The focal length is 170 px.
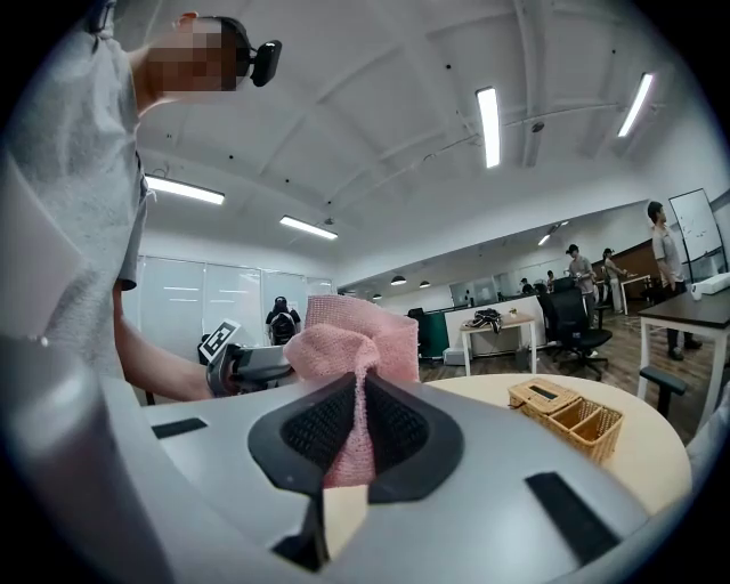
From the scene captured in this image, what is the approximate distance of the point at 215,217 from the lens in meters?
2.67

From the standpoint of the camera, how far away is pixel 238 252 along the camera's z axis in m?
3.01

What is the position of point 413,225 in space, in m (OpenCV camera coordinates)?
(1.103, -1.438, 3.647)

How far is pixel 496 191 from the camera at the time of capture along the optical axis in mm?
2637

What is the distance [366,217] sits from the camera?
4242 mm

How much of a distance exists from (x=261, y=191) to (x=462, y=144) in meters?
3.68

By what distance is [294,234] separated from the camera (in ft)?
13.37

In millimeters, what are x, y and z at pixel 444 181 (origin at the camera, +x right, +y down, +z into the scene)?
(1756, -2361, 3223)

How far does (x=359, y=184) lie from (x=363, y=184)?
0.08 m

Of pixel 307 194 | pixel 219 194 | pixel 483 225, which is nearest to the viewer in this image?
pixel 219 194

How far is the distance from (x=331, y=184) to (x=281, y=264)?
81.52 inches

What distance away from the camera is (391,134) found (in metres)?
2.15

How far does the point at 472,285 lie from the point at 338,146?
20.916 feet

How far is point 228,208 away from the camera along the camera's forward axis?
2.80 m

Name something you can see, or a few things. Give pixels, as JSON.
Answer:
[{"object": "cloth", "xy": [348, 341]}]

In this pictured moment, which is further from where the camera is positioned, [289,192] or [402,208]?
[402,208]

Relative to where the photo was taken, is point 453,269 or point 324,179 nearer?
point 324,179

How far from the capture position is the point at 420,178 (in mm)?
3112
